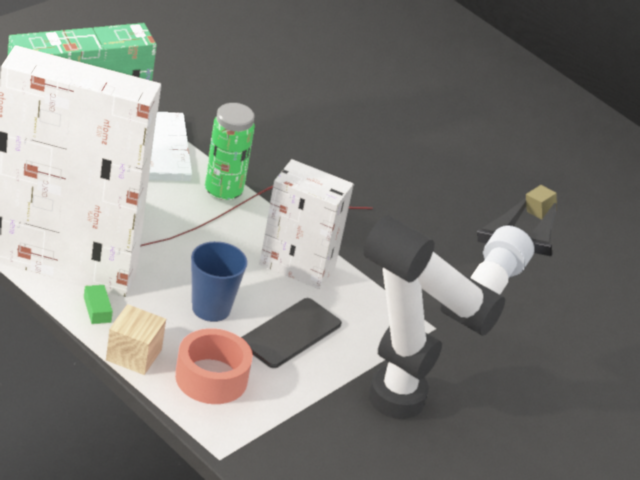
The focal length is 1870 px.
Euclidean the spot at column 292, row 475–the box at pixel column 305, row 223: 0.4 m
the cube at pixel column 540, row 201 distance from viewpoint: 2.7 m
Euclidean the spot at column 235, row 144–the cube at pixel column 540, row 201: 0.5 m
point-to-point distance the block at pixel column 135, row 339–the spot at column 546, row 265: 0.7 m
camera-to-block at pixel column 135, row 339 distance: 2.5 m
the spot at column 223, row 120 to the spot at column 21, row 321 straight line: 0.9 m
